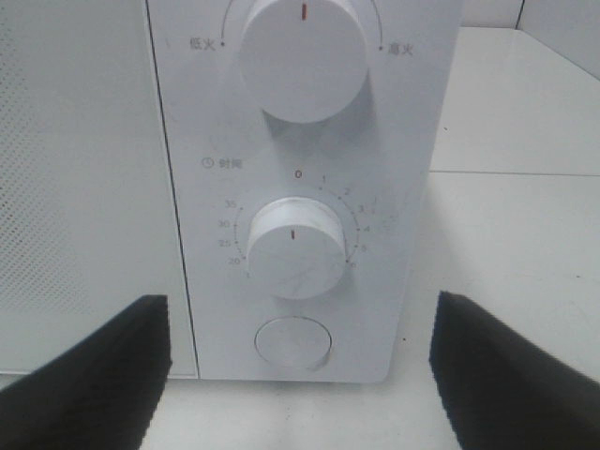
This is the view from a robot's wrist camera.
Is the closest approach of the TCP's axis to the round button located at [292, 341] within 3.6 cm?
No.
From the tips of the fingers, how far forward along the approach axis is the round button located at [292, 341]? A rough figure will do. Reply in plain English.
The approach-axis offset between the TCP and the round button located at [292, 341] is 8 cm.
